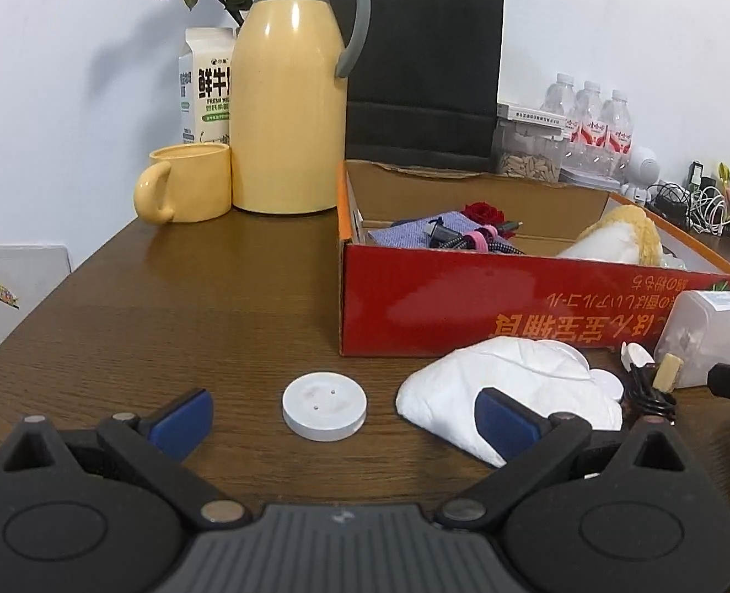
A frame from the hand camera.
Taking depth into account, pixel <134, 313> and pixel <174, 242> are 13cm apart.
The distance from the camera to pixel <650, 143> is 66cm.
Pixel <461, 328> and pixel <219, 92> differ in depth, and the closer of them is pixel <461, 328>.
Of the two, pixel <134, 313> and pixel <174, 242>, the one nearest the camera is pixel <134, 313>.
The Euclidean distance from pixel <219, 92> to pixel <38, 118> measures 50cm.
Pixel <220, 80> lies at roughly 45cm from the camera.
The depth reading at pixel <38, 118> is 58cm.
